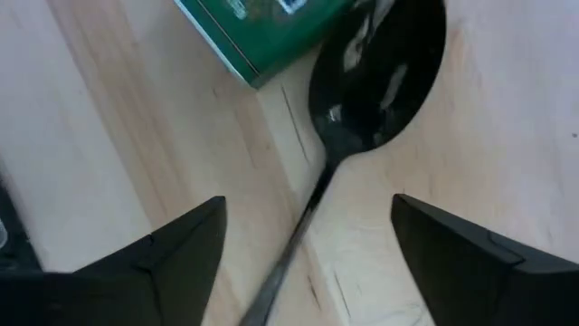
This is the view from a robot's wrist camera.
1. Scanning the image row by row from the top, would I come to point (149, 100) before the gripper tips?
Yep.
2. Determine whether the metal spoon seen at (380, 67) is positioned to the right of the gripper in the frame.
Yep.
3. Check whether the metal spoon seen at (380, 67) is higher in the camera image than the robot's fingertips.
Yep.
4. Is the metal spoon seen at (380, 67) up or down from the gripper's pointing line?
Up.
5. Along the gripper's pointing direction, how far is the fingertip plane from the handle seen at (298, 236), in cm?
2.0cm.
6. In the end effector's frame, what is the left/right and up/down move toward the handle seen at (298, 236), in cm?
Left 0.5cm, down 2.5cm.
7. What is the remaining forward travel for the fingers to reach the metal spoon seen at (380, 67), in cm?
1.8cm.
